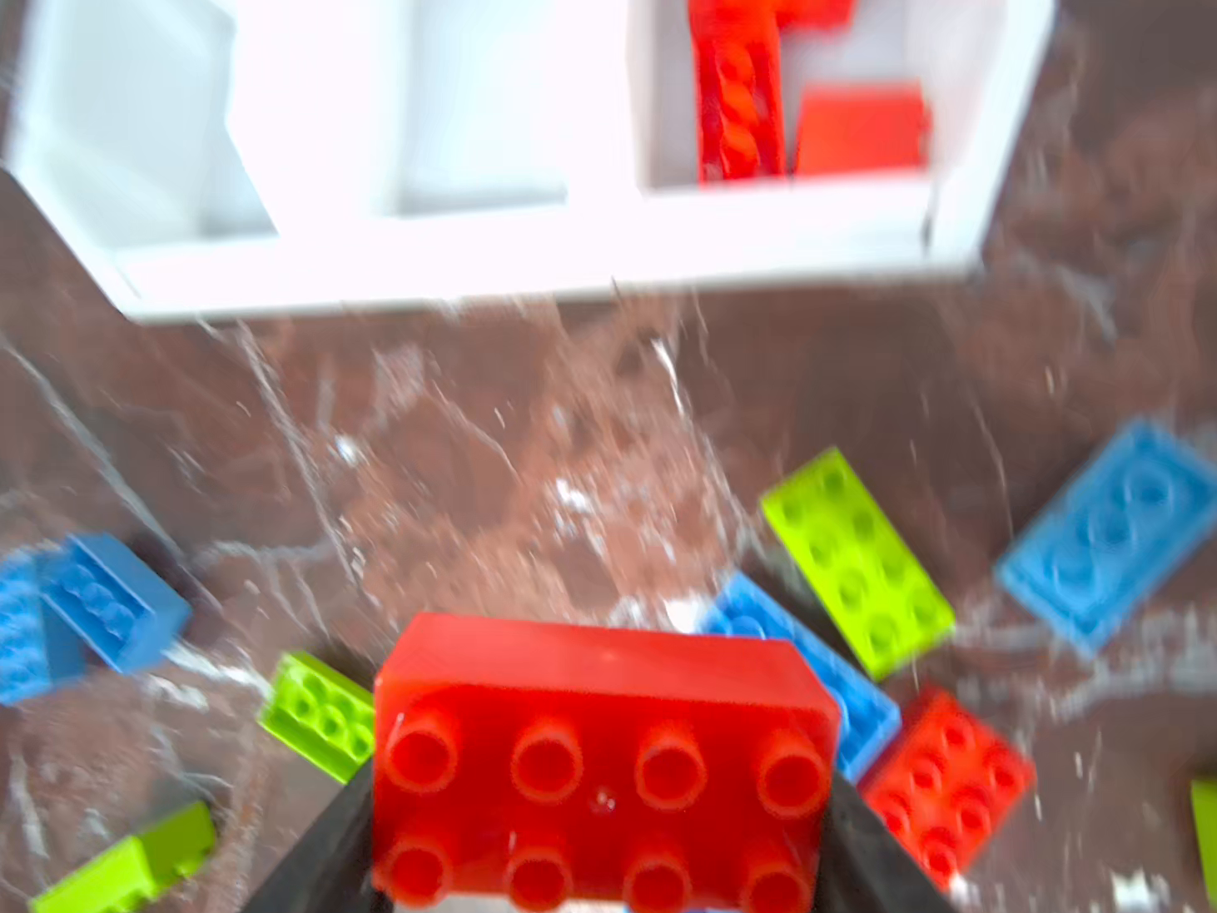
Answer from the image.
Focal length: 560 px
If the hand sits mid-frame, which side of it, right or left, has more room to spare because of the green lego near column 318, row 714?
[a] left
[b] right
b
Scanning the image from right to left, is the blue brick near column 1128, row 520 passed before the green lego near column 318, row 714?
[a] yes
[b] no
a
If someone looked at this image through the back of the sheet, on which side of the blue brick near column 1128, row 520 would they see the green brick near column 872, row 586, right or left?
[a] left
[b] right
b
If this image were displayed mirrored, would the green brick near column 872, row 586 show up on the right or left half?
[a] right
[b] left
b
